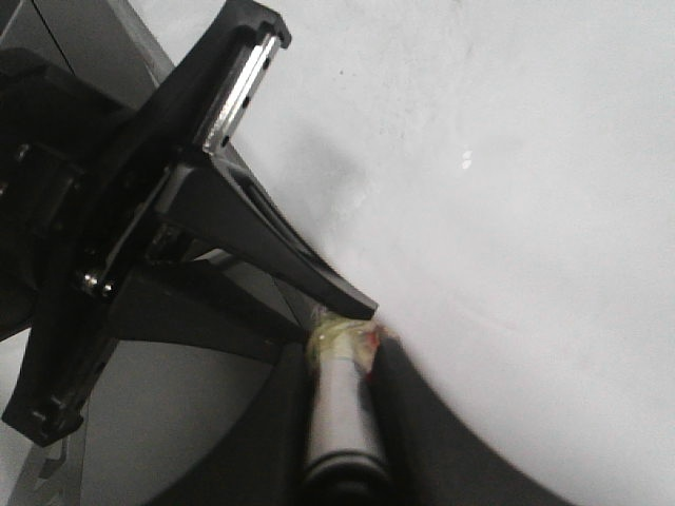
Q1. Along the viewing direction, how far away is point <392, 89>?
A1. Roughly 25.2 centimeters.

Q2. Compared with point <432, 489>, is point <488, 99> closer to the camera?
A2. No.

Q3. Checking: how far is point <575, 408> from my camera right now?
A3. Roughly 18.1 centimeters.

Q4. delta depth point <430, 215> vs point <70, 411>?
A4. Roughly 5.5 centimeters.

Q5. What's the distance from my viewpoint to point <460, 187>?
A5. Roughly 22.1 centimeters.

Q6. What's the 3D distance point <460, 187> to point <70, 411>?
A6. Roughly 17.0 centimeters.

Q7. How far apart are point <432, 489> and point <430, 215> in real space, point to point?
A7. Roughly 17.5 centimeters.

